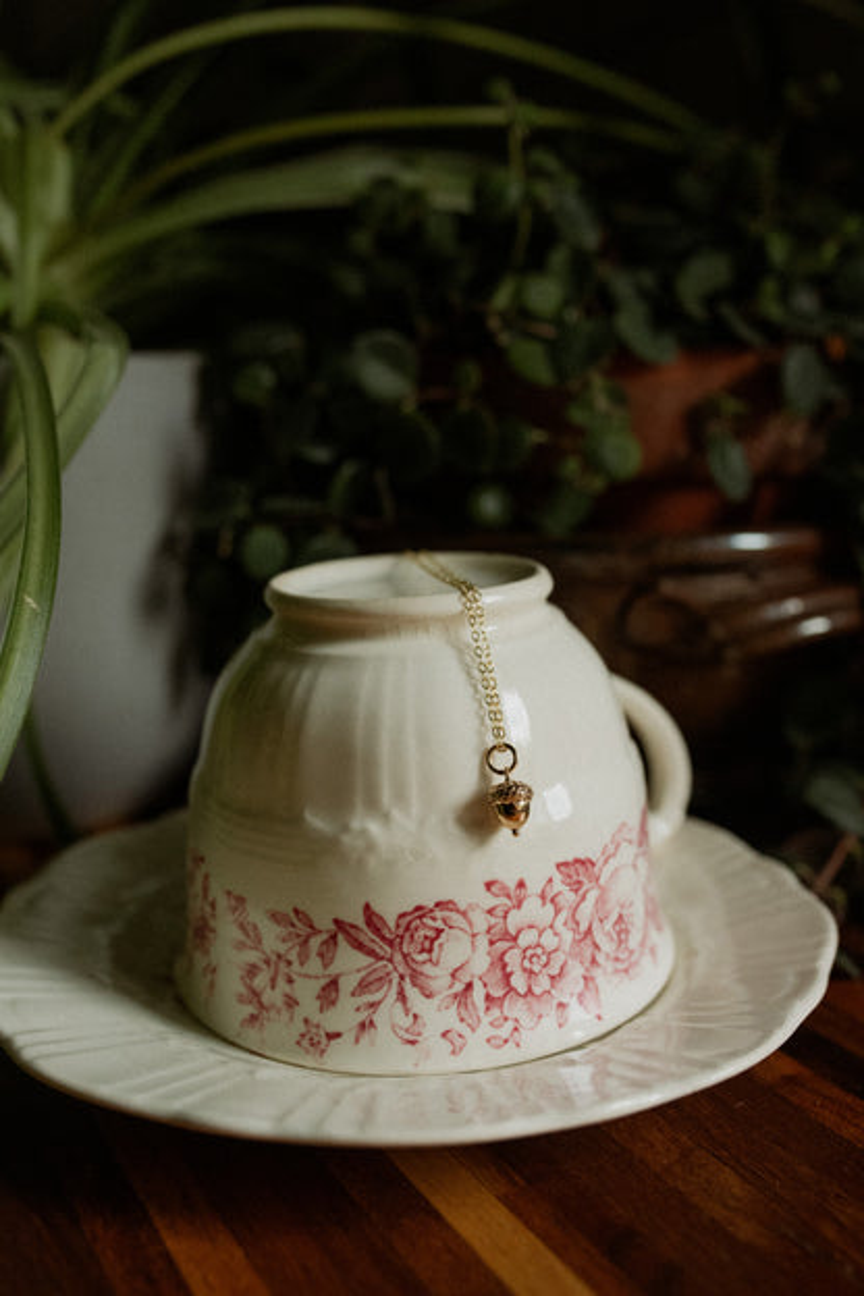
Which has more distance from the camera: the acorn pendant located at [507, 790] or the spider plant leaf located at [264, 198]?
spider plant leaf
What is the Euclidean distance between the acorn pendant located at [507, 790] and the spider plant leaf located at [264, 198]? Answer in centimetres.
18.6
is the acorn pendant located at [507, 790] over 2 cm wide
no
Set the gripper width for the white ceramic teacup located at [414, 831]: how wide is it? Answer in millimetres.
89
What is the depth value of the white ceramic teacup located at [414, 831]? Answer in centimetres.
31.7
